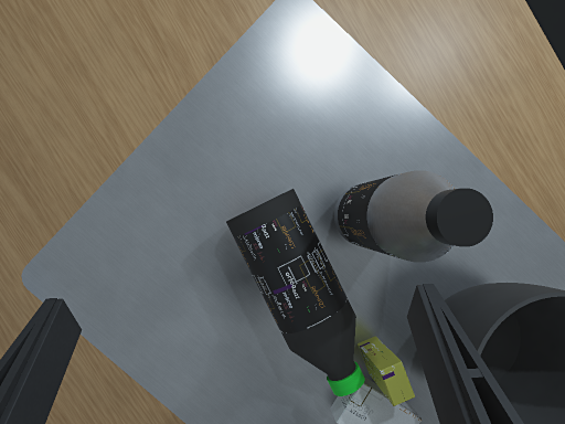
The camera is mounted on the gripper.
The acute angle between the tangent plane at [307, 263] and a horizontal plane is 23°.
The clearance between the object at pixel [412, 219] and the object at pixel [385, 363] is 3 in.
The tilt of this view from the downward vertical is 5°.
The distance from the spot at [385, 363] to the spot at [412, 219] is 6 in.
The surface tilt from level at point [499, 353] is 0°.
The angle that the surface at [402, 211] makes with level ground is 65°.
